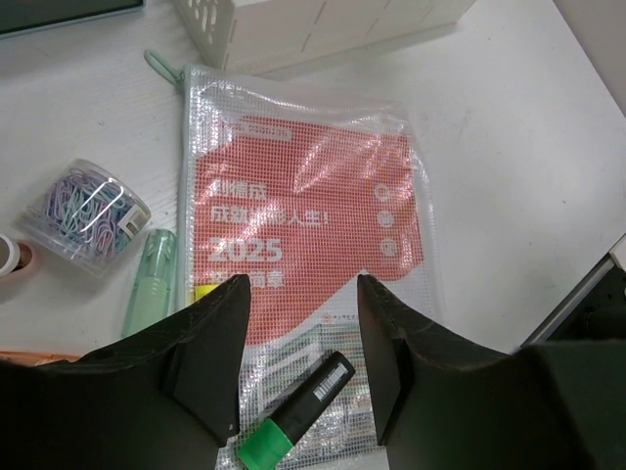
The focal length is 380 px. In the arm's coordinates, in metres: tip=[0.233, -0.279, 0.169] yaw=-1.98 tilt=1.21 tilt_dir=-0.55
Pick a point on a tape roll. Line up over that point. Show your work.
Tape roll: pixel (11, 257)
Where the gripper would land: (234, 318)
Offset right in the picture ≈ -0.136 m
Offset up in the picture ≈ 0.026 m
Picture right, in the arm's axes = (cos(yaw), sin(yaw)) = (cos(-1.98), sin(-1.98)) = (-0.398, -0.917)
Picture up, in the arm's axes = (-sin(yaw), cos(yaw)) = (0.917, -0.398)
Move = offset right · picture right + offset up · picture up = -0.136 · (-0.398, -0.917) + 0.026 · (0.917, -0.398) = (0.078, 0.114) m
Target = tip + move = (0.233, -0.279) + (0.078, 0.114) = (0.311, -0.165) m
Distance to move = √(0.078² + 0.114²) = 0.138 m
Lined up before the move (within 0.02 m)? 0.138 ≥ 0.02, so no
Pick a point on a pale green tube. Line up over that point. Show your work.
Pale green tube: pixel (152, 279)
Where the gripper would land: (234, 318)
Offset right in the picture ≈ -0.061 m
Offset up in the picture ≈ 0.024 m
Picture right, in the arm's axes = (cos(yaw), sin(yaw)) = (cos(-1.98), sin(-1.98)) = (-0.398, -0.917)
Picture up, in the arm's axes = (-sin(yaw), cos(yaw)) = (0.917, -0.398)
Move = offset right · picture right + offset up · picture up = -0.061 · (-0.398, -0.917) + 0.024 · (0.917, -0.398) = (0.046, 0.046) m
Target = tip + move = (0.233, -0.279) + (0.046, 0.046) = (0.279, -0.233) m
Distance to move = √(0.046² + 0.046²) = 0.065 m
Lined up before the move (within 0.02 m)? 0.065 ≥ 0.02, so no
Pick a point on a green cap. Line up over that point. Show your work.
Green cap: pixel (265, 446)
Where the gripper would land: (234, 318)
Offset right in the picture ≈ 0.023 m
Offset up in the picture ≈ -0.088 m
Picture right, in the arm's axes = (cos(yaw), sin(yaw)) = (cos(-1.98), sin(-1.98)) = (-0.398, -0.917)
Picture up, in the arm's axes = (-sin(yaw), cos(yaw)) = (0.917, -0.398)
Move = offset right · picture right + offset up · picture up = 0.023 · (-0.398, -0.917) + (-0.088) · (0.917, -0.398) = (-0.090, 0.014) m
Target = tip + move = (0.233, -0.279) + (-0.090, 0.014) = (0.143, -0.265) m
Distance to move = √((-0.090)² + 0.014²) = 0.091 m
Lined up before the move (within 0.02 m)? 0.091 ≥ 0.02, so no
